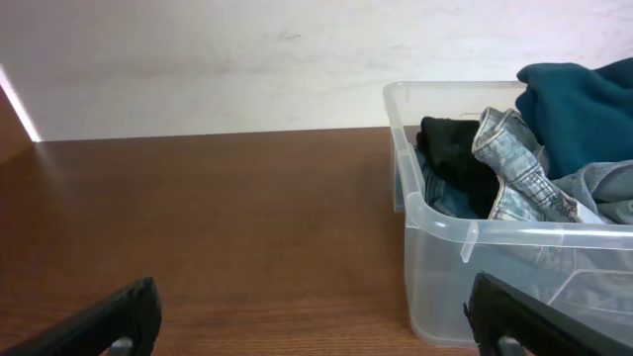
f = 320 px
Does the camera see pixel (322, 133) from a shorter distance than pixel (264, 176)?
no
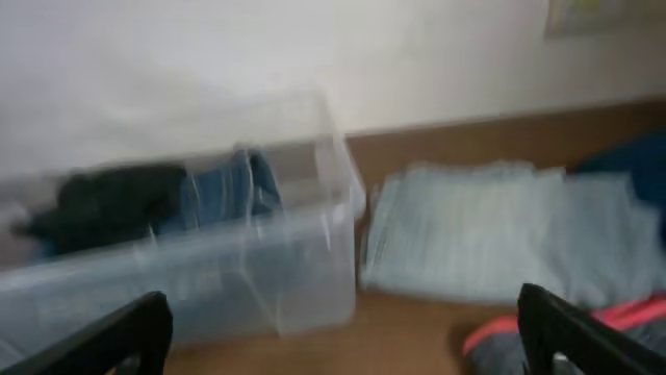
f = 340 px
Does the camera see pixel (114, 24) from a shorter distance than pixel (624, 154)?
no
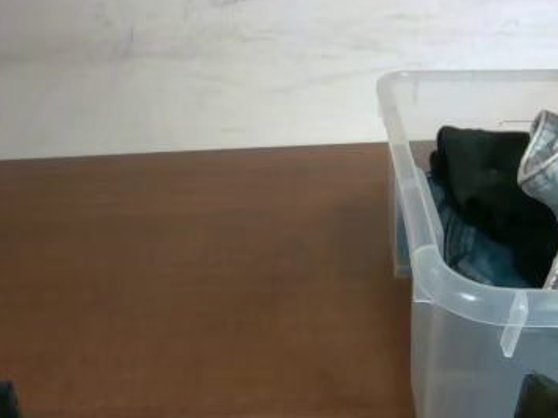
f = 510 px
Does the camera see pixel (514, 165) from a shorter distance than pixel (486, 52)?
yes
